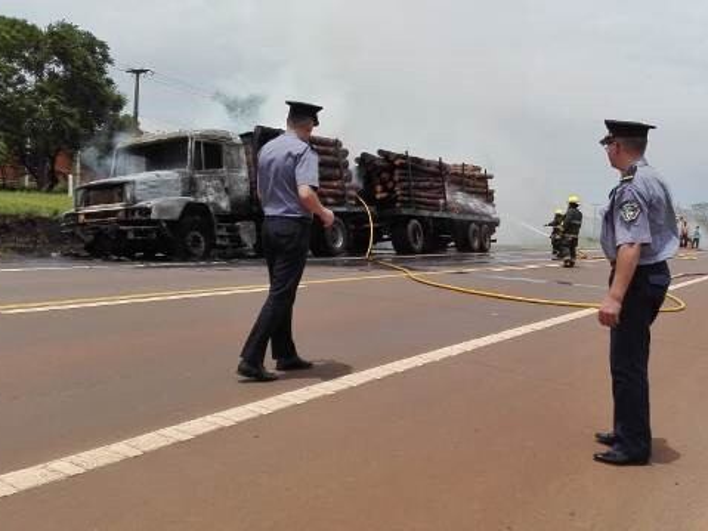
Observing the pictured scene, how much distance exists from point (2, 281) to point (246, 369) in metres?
6.66

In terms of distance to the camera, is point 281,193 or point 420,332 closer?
point 281,193

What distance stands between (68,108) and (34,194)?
8859mm

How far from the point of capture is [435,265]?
1910 centimetres

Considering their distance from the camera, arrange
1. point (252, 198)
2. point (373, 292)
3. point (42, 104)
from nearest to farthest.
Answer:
1. point (373, 292)
2. point (252, 198)
3. point (42, 104)

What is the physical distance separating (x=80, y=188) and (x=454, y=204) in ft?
40.8

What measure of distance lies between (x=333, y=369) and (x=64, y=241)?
1516cm

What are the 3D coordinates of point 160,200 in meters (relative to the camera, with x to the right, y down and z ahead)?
(-3.91, -1.31, 17.24)

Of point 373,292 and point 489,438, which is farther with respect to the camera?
point 373,292

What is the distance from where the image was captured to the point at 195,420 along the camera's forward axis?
196 inches

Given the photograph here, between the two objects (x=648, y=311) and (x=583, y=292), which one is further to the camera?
(x=583, y=292)

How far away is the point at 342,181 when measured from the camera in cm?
2214

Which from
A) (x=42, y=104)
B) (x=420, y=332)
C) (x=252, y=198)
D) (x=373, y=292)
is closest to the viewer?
(x=420, y=332)

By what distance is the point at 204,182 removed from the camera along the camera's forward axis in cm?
1821

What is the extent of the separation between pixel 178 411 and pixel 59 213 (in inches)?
705

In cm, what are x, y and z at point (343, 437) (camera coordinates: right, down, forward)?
(-6, 96, 480)

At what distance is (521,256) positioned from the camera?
26.7m

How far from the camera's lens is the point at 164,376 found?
6.06m

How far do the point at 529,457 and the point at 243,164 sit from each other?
15.1 m

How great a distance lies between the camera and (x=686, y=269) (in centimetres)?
2356

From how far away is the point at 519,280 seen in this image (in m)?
15.8

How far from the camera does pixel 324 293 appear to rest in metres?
11.5

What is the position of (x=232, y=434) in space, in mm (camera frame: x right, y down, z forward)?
(-671, 932, 4731)
